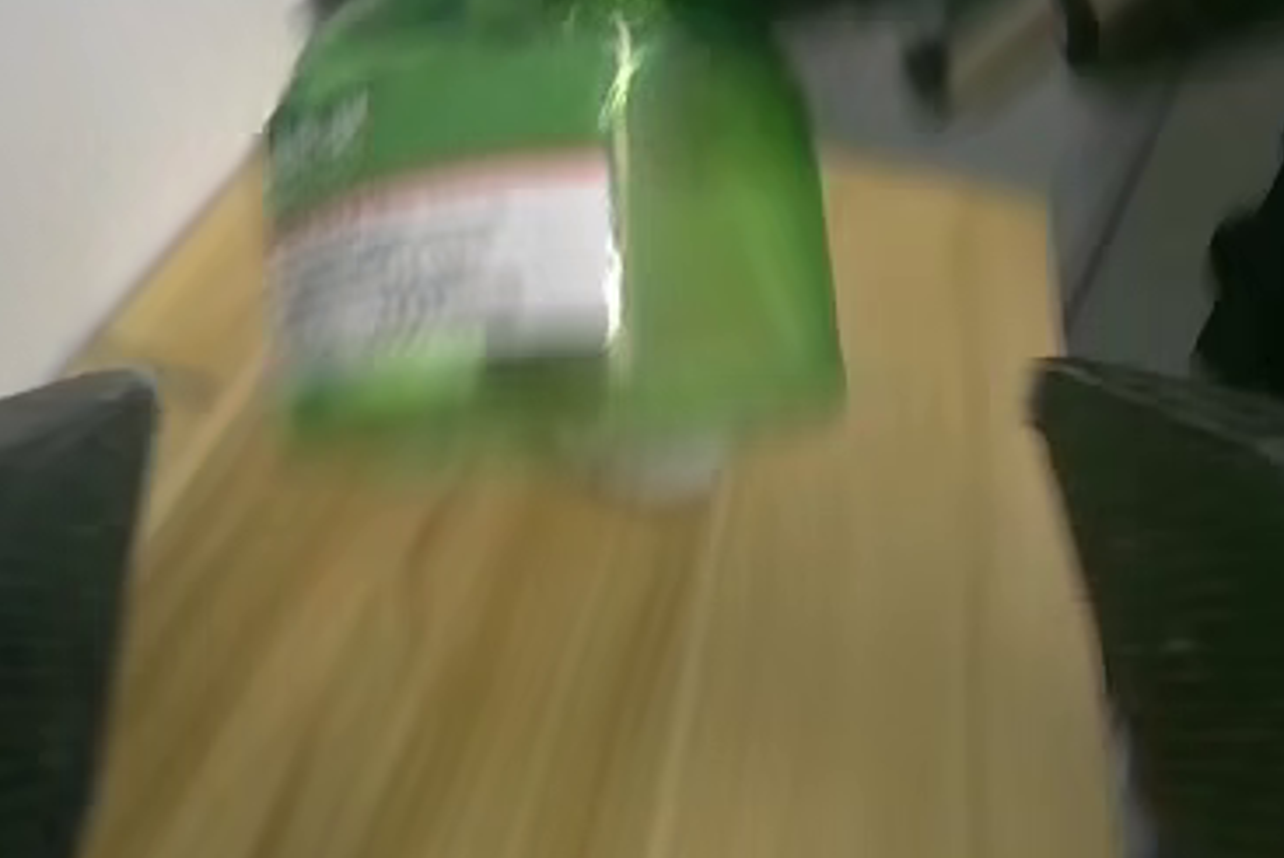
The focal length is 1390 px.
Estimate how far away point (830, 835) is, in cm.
29.8
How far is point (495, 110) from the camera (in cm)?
9.1
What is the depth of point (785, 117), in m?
0.099
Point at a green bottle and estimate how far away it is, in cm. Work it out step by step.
Pixel: (544, 176)
Endpoints: (271, 189), (820, 189)
Span in pixels = 820 - 271 = 549 px
Actual span: about 3.9 cm
Distance from the camera = focal length * actual span / span in pixels = 1390 * 3.9 / 549 = 9.9 cm
